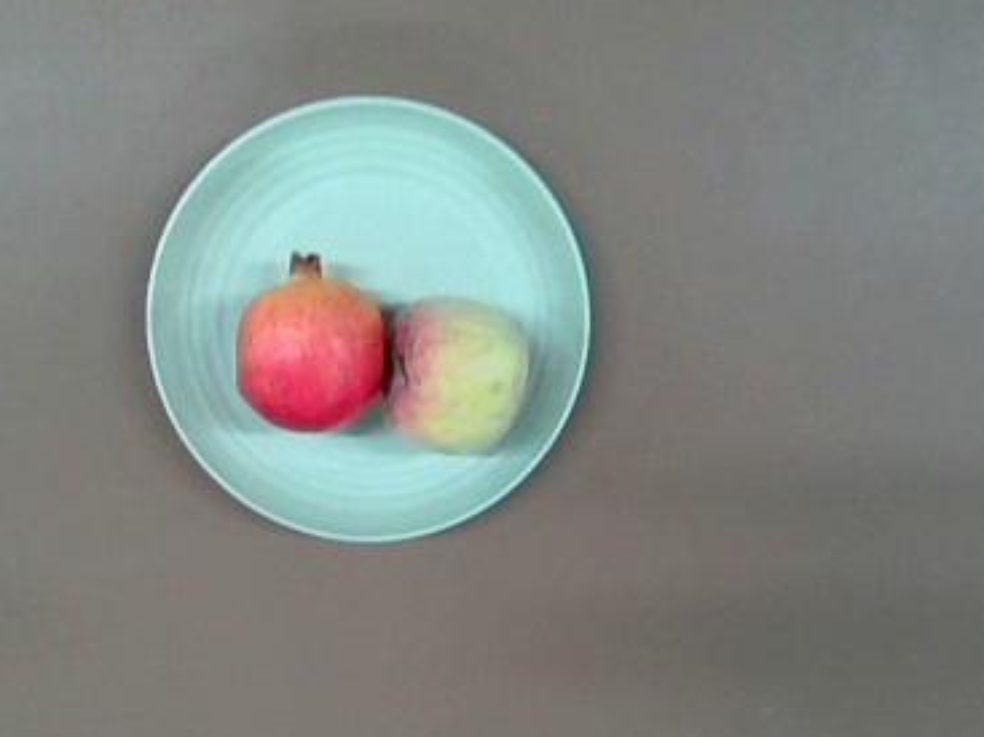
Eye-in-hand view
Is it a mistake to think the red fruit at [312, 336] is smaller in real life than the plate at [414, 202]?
no
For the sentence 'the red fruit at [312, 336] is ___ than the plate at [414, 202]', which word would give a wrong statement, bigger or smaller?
bigger
